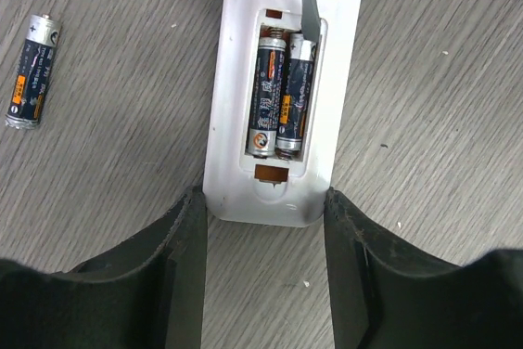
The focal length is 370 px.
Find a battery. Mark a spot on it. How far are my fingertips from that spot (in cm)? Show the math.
Where the fingertips would meet: pixel (268, 198), depth ≈ 14.9 cm
Battery: pixel (25, 111), depth ≈ 13.2 cm
Forward = object depth - fingertip depth = 13.2 - 14.9 = -1.7 cm
Right of the fingertips ≈ -8.9 cm
Down from the fingertips ≈ -3.3 cm
Total distance = √(forward² + right² + down²) = √((-1.7)² + (-8.9)² + (-3.3)²) = 9.6 cm
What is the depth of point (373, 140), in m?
0.155
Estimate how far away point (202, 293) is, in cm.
12.2
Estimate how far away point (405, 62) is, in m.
0.150
